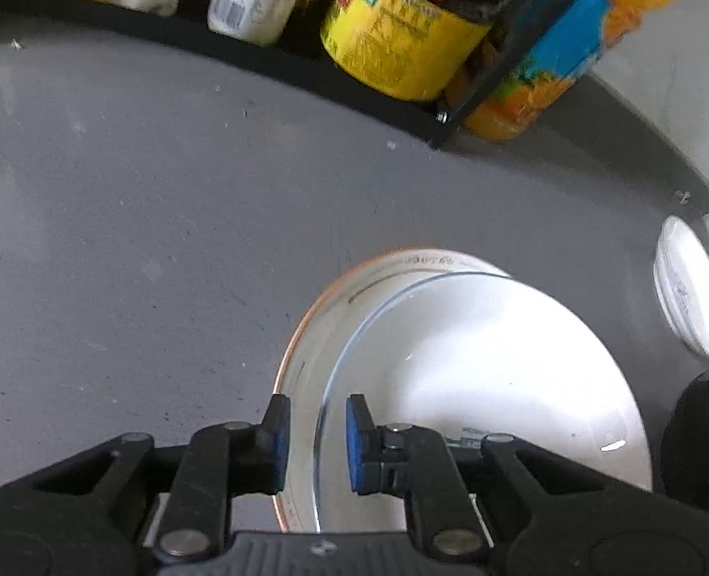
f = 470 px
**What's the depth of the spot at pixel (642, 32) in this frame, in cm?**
around 41.5 cm

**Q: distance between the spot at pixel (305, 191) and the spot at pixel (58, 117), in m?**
around 0.164 m

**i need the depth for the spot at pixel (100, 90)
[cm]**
around 24.3 cm

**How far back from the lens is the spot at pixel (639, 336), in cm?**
around 40.3 cm

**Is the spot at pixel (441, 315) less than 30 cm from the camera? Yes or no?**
yes

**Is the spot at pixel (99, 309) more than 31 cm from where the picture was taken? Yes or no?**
no

